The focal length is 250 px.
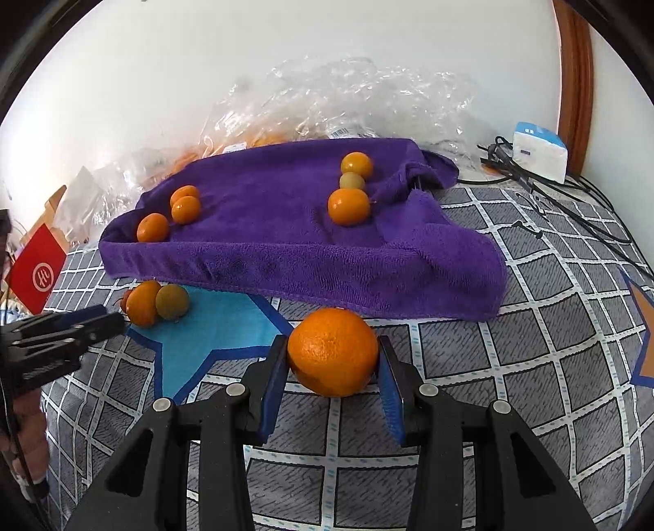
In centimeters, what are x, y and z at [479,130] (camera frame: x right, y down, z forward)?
(27.6, -27.5, 35.2)

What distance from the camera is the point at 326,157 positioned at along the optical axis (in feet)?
0.92

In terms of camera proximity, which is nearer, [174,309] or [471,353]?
[471,353]

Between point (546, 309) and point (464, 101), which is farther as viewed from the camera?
point (464, 101)

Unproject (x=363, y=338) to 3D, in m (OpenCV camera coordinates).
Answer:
(0.013, 0.024, 0.098)

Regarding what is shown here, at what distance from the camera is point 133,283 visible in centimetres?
19.9

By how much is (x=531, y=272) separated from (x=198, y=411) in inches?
8.10

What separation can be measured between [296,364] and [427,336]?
74mm

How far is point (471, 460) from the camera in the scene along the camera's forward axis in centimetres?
7.9

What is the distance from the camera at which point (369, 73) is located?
291 mm

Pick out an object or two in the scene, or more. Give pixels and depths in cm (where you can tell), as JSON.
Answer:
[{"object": "grey checked bedsheet", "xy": [511, 368], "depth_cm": 10.3}, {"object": "white wall", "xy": [164, 61]}, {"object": "purple towel", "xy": [286, 245], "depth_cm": 14.0}]

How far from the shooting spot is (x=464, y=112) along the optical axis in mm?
280

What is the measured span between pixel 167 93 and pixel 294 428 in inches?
24.17

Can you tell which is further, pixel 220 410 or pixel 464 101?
pixel 464 101

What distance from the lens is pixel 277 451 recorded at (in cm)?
9.7

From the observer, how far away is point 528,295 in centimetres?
12.9

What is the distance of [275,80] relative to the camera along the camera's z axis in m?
0.31

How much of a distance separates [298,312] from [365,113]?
0.30 m
